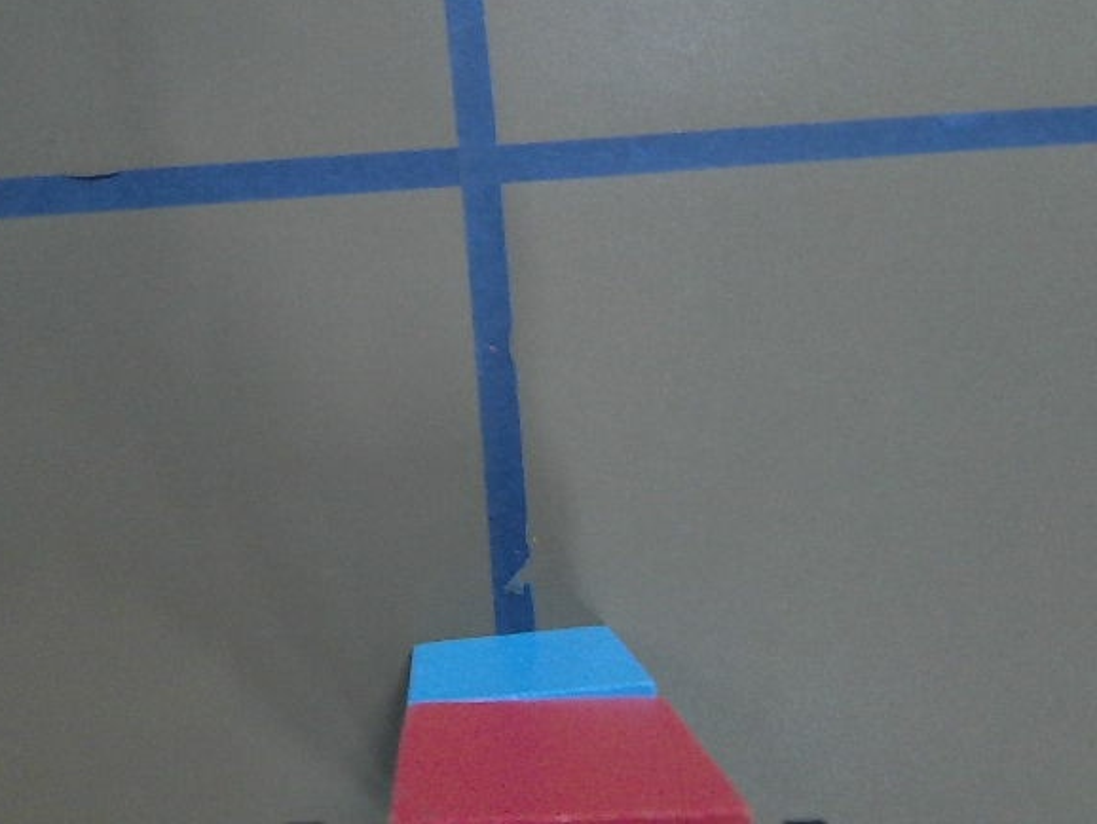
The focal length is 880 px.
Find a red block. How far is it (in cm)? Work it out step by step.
Position in the image: (617, 758)
Edge pixels: (399, 761), (712, 761)
Size in pixels = 712 − 399 = 313 px
Physical size ≈ 5.0 cm
Depth = focal length × physical size / size in pixels = 880 × 5.0 / 313 = 14.1 cm
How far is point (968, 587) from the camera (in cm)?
22.4
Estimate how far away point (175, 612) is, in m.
0.215
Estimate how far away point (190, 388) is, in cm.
21.7
